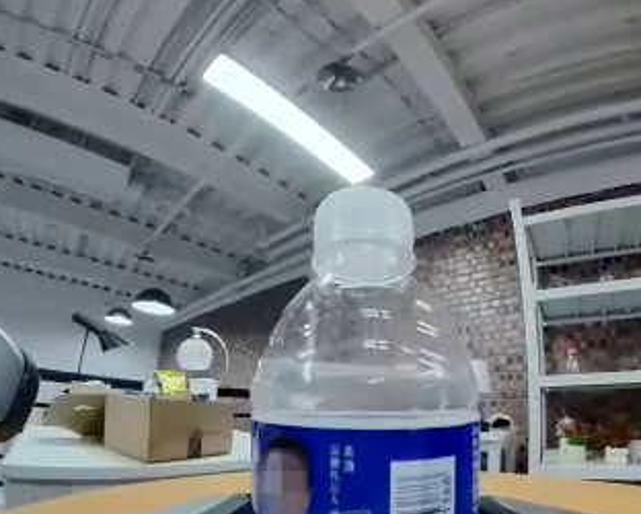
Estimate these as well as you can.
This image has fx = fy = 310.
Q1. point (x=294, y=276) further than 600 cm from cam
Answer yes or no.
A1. no

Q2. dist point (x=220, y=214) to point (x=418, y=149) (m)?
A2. roughly 2.155 m

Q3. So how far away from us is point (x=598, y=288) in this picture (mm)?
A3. roughly 1097 mm

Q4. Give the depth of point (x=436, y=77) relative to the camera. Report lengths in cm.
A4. roughly 165.2 cm

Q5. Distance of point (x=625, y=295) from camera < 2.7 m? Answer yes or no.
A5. yes

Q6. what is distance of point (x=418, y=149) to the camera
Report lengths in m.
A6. roughly 2.621 m

